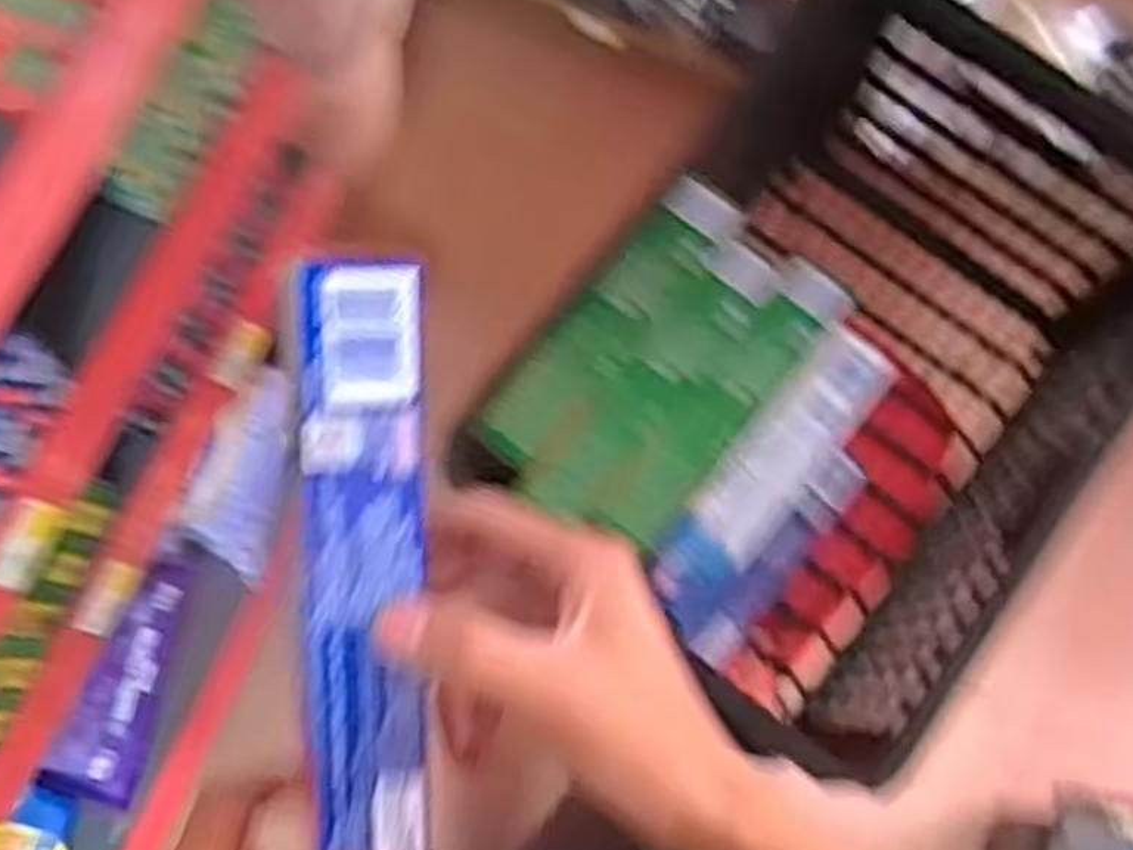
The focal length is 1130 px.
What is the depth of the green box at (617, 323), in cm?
72.7
